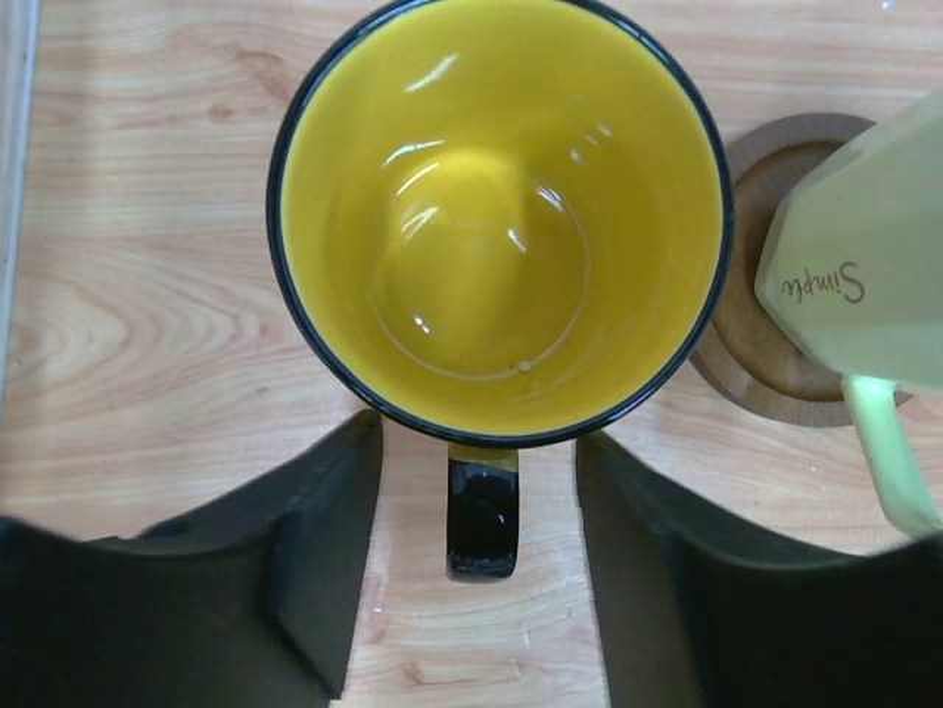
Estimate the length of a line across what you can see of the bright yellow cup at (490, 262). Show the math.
Real size ≈ 8.7 cm
Edge pixels: (327, 365), (712, 123)
Apparent size = sqrt((712 - 327)^2 + (365 - 123)^2) = 455 px
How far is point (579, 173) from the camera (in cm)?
15.2
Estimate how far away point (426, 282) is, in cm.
17.4
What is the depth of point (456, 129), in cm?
15.0
